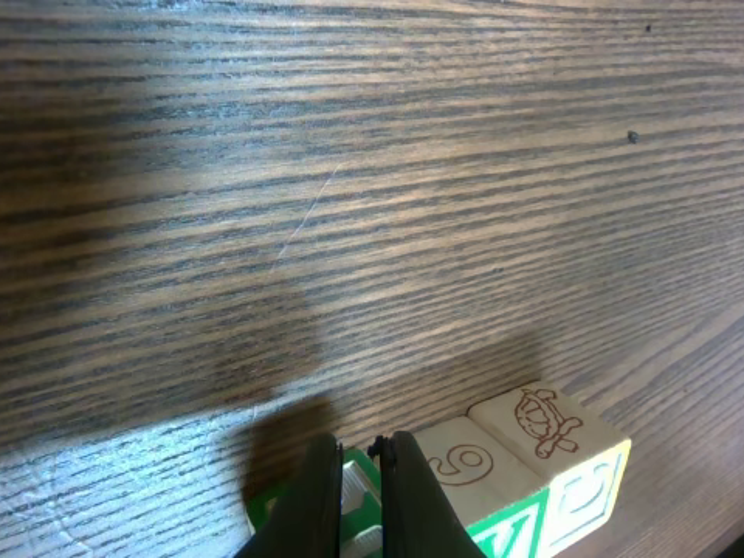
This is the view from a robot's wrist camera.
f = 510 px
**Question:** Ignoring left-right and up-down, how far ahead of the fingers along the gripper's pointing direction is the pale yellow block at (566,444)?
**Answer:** roughly 2.4 cm

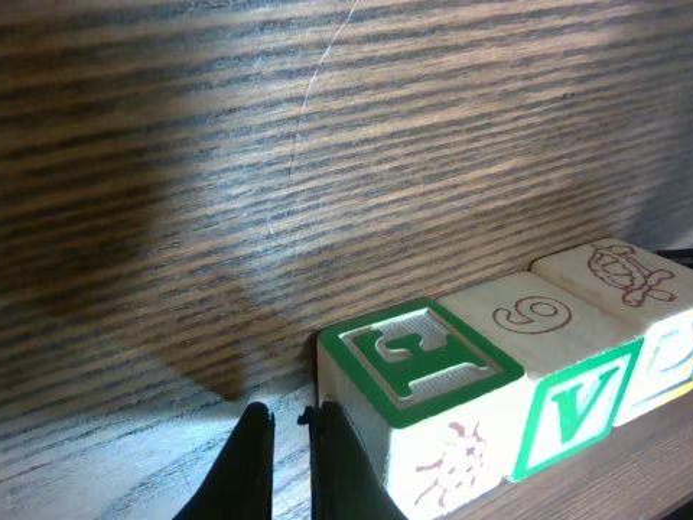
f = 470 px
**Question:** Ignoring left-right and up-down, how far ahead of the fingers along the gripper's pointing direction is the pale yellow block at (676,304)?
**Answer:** roughly 1.7 cm

